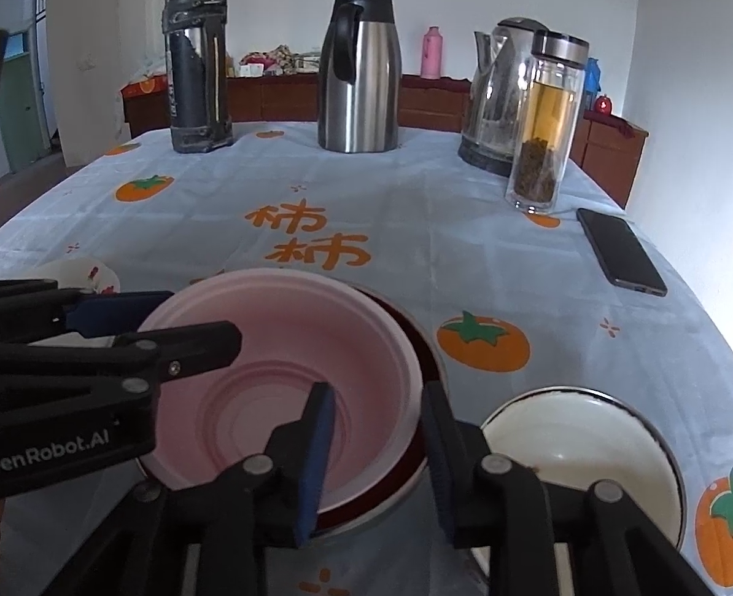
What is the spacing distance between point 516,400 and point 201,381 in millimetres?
144

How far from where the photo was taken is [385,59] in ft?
1.54

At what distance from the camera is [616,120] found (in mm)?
1746

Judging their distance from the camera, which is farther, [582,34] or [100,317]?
[582,34]

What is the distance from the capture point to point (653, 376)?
0.21 metres

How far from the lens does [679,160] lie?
1395mm

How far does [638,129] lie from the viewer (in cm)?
169.9

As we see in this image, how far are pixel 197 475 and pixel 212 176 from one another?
435 millimetres

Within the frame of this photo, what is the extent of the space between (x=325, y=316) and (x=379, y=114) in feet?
1.46

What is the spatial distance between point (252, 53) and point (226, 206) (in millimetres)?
2497

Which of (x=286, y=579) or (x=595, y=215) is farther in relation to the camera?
(x=595, y=215)

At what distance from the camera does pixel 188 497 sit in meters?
0.07

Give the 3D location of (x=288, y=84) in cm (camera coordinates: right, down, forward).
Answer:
(-47.2, -127.7, 196.6)

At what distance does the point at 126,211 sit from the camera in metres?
0.39

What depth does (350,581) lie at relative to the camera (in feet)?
0.41

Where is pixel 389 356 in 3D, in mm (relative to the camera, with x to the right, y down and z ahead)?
(9, 24, 152)

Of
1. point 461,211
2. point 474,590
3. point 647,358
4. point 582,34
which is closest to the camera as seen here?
point 474,590

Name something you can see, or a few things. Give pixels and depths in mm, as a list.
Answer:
- dark red bowl [427, 356]: 150 mm
- white enamel bowl [584, 445]: 152 mm
- white flowered plate [80, 273]: 221 mm
- pink bowl [289, 365]: 187 mm
